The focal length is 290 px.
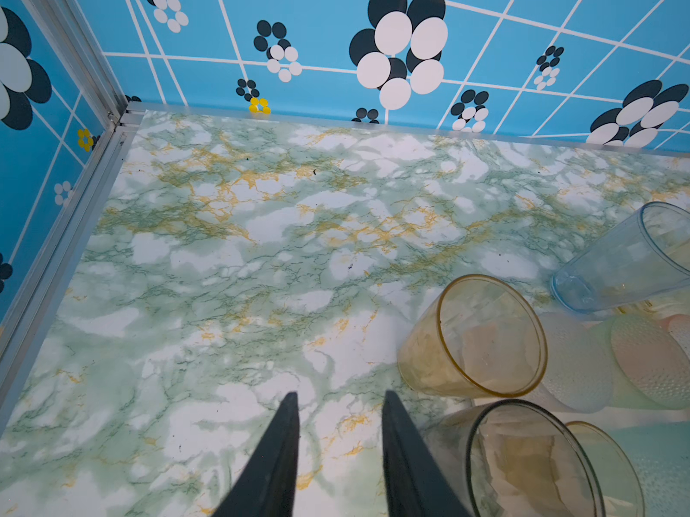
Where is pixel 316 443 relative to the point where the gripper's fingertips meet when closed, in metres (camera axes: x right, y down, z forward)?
(-0.025, 0.123, 0.196)

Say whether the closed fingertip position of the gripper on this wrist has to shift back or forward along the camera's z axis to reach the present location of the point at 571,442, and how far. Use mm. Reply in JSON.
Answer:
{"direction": "forward", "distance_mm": 97}

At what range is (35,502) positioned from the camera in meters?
0.245

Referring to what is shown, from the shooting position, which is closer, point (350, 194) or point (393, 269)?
point (393, 269)

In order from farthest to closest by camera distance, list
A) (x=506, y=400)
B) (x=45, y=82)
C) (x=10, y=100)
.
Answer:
1. (x=45, y=82)
2. (x=10, y=100)
3. (x=506, y=400)

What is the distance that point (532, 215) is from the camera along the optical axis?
0.467 metres

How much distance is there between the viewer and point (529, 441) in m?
0.231

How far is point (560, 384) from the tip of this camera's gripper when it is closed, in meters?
0.238

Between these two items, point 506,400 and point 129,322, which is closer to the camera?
point 506,400

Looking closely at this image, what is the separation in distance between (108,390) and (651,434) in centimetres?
48.7

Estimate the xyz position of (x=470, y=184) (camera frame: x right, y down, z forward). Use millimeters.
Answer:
(206, -116, 476)

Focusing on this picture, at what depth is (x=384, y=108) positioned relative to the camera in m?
0.518

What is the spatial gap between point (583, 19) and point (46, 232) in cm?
81.2

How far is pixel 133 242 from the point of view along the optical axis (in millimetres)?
349

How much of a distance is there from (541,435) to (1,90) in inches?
23.89

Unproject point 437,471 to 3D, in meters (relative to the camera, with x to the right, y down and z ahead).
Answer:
(0.020, 0.044, 0.068)

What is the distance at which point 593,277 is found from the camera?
0.346 meters

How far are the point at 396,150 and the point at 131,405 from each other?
46.9cm

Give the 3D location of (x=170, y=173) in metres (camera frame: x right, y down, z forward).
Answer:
(-0.247, -0.114, 0.398)

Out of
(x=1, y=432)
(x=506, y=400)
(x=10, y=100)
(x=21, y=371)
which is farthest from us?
(x=10, y=100)

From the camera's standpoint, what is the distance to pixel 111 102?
0.444m

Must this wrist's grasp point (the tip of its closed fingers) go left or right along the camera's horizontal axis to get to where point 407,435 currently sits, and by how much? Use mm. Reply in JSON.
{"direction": "right", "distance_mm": 18}

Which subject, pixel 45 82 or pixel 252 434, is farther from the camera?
pixel 45 82

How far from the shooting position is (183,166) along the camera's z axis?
1.337 feet

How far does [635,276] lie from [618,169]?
14.56 inches

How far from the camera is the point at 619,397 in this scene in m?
0.269

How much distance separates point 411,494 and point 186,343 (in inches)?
12.26
